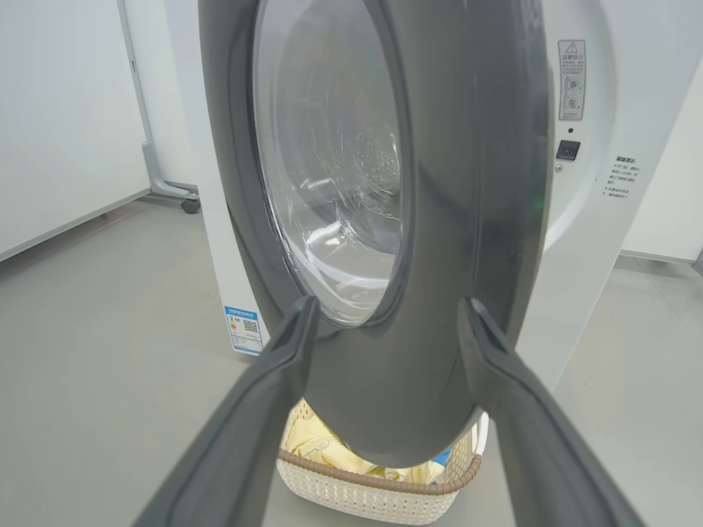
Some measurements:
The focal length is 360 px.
* **pixel [585, 105] depth (from camera) (inches):** 14.0
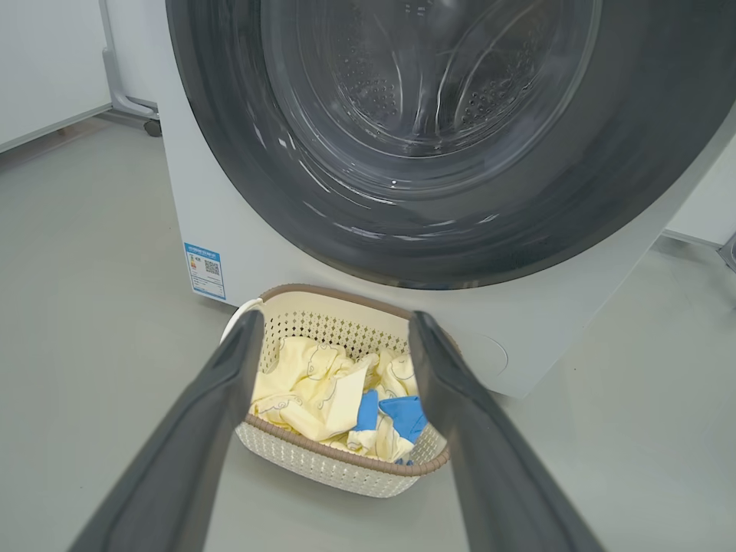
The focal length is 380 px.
* **pixel [1, 37] depth (from camera) (inches):** 29.5
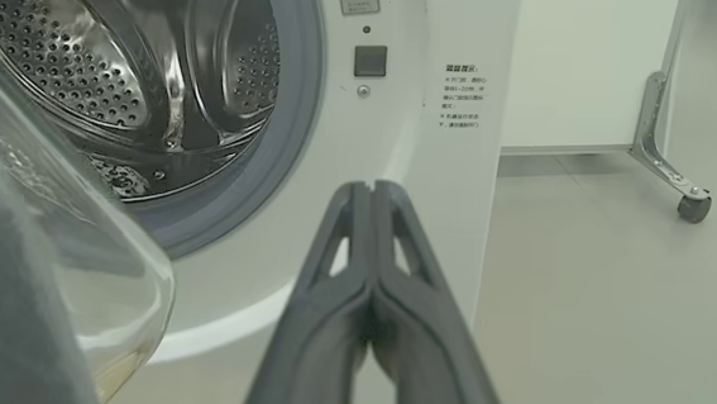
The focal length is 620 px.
* **pixel [678, 112] depth (from camera) (inches):** 62.0
